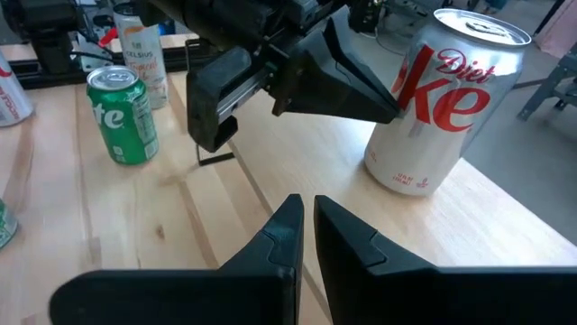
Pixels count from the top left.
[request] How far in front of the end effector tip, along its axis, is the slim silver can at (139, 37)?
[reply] Estimated 36 centimetres.
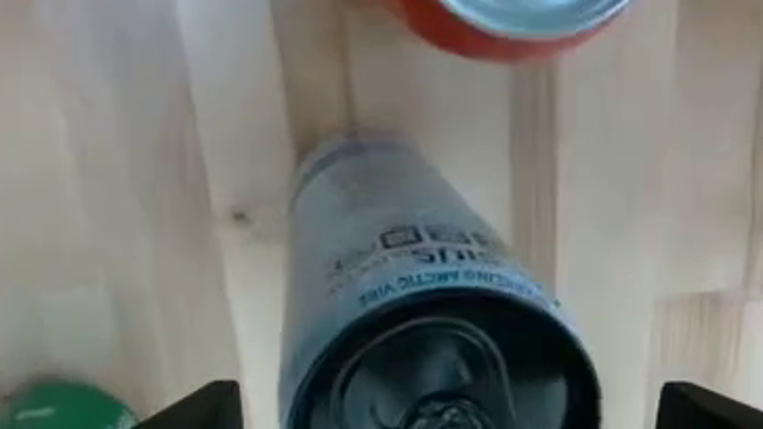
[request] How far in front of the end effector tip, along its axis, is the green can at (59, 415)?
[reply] Estimated 12 centimetres.
